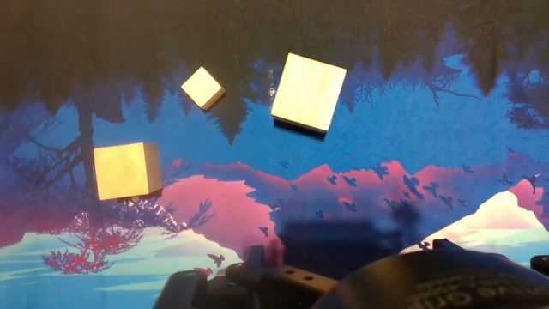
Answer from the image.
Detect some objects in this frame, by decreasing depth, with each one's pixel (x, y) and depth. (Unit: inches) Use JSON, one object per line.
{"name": "yellow wooden block", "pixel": [202, 87], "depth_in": 15.5}
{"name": "yellow wooden block", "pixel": [130, 170], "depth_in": 14.9}
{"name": "yellow wooden block", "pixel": [307, 95], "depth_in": 14.4}

